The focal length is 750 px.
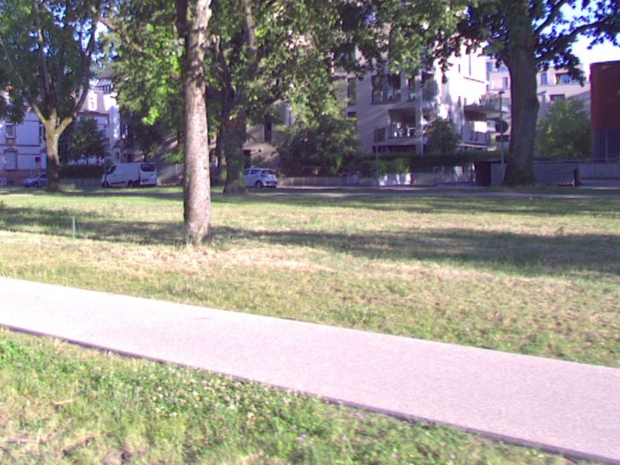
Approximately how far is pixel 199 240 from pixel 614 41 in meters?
28.2

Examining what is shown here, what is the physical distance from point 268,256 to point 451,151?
4901 centimetres

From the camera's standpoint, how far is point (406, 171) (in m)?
57.3

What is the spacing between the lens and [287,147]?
55.0 meters

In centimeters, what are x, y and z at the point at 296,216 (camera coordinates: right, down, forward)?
(-35, -38, 1810)

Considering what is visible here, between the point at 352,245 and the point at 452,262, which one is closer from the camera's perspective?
the point at 452,262

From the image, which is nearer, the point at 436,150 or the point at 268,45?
the point at 268,45

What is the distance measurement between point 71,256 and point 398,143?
2090 inches

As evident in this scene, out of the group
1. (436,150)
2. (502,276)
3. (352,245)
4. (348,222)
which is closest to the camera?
(502,276)

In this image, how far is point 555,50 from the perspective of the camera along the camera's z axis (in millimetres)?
29994

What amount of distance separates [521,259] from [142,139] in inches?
2131

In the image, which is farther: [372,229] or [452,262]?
[372,229]

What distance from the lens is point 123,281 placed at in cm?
880

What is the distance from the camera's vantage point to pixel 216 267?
30.1 ft

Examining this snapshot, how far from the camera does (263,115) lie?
14.2 metres

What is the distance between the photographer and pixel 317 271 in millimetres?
8519

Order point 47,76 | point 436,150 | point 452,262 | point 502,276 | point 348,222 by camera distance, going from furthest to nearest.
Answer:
point 436,150 > point 47,76 > point 348,222 > point 452,262 > point 502,276

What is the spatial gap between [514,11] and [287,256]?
1331cm

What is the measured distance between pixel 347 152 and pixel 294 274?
4664 centimetres

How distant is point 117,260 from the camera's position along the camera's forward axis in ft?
32.5

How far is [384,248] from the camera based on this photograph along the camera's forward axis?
35.7 ft

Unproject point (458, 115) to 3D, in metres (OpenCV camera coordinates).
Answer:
(13.07, -10.20, 68.51)

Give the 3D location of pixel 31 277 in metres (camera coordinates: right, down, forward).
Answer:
(-3.55, 0.57, 9.31)
